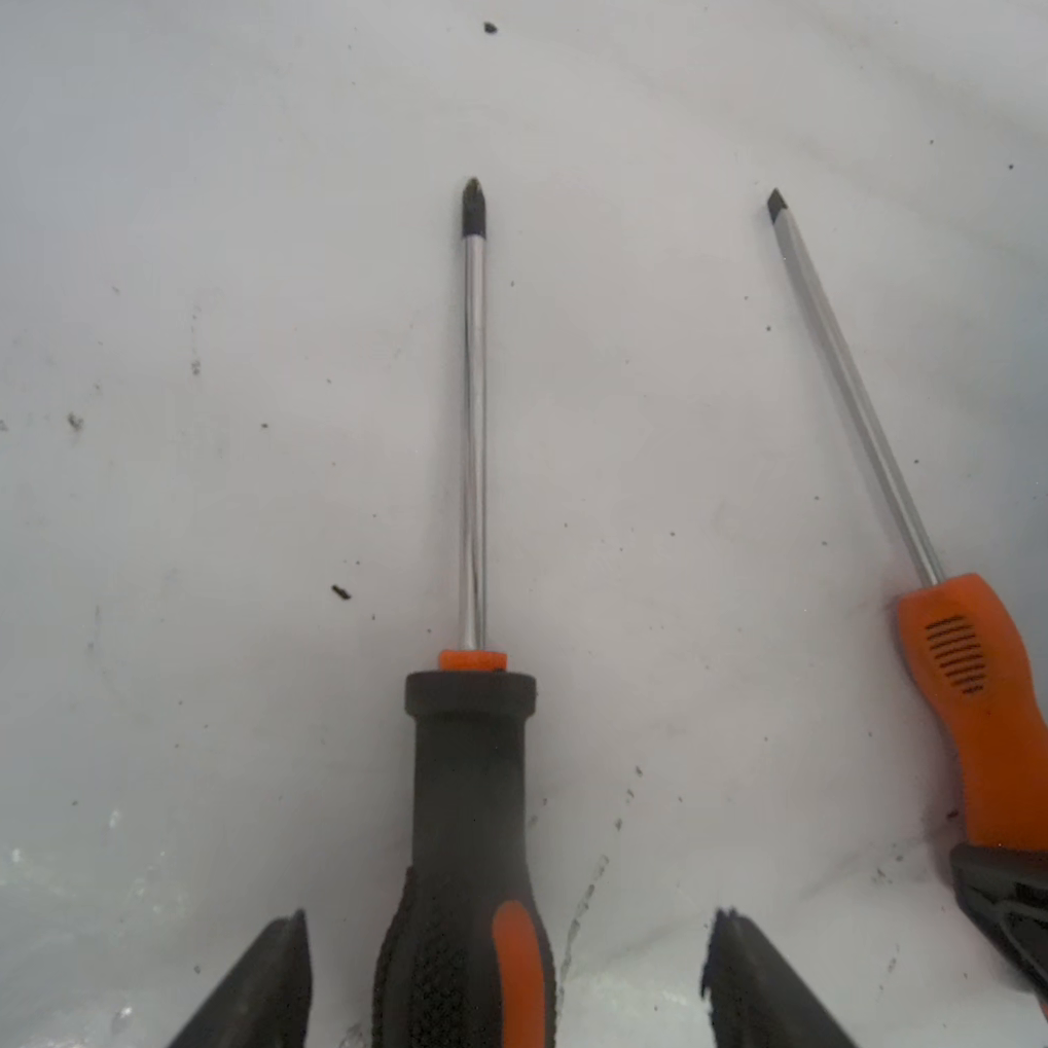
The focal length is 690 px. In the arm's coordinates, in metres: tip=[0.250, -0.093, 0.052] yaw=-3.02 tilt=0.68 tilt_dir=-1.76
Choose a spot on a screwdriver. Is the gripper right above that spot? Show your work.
Screwdriver: at (464, 988)
Spot straight below the gripper: (476, 919)
Gap right in the image ≈ -0.002 m
Gap up in the image ≈ -0.009 m
Image right, in the arm's axes = (cos(yaw), sin(yaw)) = (cos(-3.02), sin(-3.02)) = (-0.993, -0.121)
Image up, in the arm's axes = (-sin(yaw), cos(yaw)) = (0.121, -0.993)
Move = gap right * image right + gap up * image up = -0.002 * (-0.993, -0.121) + (-0.009) * (0.121, -0.993) = (0.001, 0.009) m
Goal = tip + move = (0.250, -0.093) + (0.001, 0.009) = (0.251, -0.084) m
Distance to move = sqrt(0.001^2 + 0.009^2) = 0.009 m
Lined up (within 0.02 m)? 0.009 < 0.02, so yes
